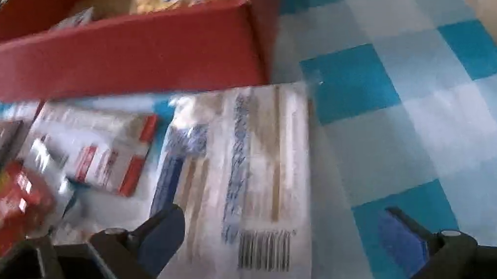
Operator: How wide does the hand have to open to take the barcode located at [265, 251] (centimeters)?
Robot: I'd say 2.4 centimeters.
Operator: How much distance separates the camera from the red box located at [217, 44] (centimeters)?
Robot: Roughly 21.3 centimeters from the viewpoint.
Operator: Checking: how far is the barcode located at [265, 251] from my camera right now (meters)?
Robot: The depth is 0.161 meters.
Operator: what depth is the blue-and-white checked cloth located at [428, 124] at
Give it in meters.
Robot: That's 0.220 meters.
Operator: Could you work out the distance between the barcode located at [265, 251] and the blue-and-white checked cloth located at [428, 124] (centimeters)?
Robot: About 13.1 centimeters apart.
